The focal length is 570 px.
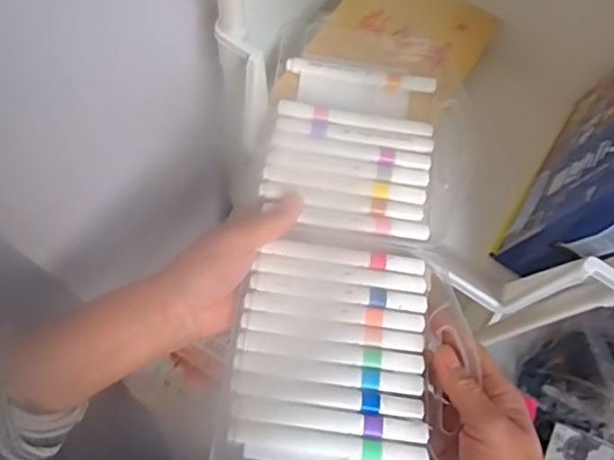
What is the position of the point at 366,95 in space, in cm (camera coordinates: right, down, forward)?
(5.0, -11.4, 49.0)

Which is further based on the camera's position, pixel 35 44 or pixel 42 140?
pixel 42 140

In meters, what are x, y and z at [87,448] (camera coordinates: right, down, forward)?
(-0.151, 0.150, 0.377)

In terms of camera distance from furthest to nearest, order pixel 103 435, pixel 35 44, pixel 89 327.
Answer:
1. pixel 103 435
2. pixel 89 327
3. pixel 35 44

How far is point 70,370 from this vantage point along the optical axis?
33.9 cm

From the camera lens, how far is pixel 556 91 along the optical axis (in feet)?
1.722

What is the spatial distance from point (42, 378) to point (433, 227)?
0.295 metres

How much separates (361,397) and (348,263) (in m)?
0.098

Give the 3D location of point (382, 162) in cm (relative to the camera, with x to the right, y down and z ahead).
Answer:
(5.9, -5.3, 45.6)

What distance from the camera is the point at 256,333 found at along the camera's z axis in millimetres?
391

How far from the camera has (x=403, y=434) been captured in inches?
14.34

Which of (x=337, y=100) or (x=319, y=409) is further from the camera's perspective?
(x=337, y=100)

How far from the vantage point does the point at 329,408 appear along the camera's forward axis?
0.369 m

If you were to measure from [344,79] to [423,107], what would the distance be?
7.2 centimetres

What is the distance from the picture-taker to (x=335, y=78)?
487 mm

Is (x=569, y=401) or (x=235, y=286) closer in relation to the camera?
(x=235, y=286)

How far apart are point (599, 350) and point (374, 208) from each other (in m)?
0.458

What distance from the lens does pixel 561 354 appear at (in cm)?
75.6

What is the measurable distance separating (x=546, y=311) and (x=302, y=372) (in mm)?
209

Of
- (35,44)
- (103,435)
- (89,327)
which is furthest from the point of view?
(103,435)

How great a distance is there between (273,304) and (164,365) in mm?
390

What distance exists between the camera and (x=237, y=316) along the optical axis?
1.301 ft

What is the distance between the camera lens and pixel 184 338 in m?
0.385
